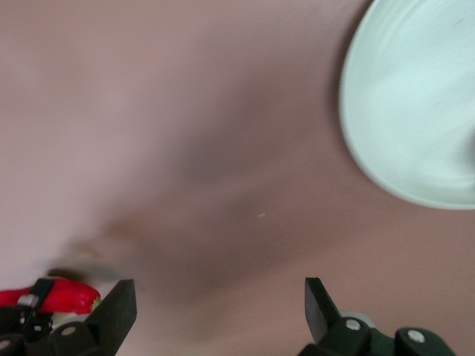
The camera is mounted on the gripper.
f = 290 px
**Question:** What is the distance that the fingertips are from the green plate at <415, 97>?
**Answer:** 22.1 centimeters

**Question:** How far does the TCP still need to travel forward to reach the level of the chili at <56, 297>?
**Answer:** 21.7 centimeters

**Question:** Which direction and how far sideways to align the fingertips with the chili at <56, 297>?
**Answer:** left: 24.0 centimeters

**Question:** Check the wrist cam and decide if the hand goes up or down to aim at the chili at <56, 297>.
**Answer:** down

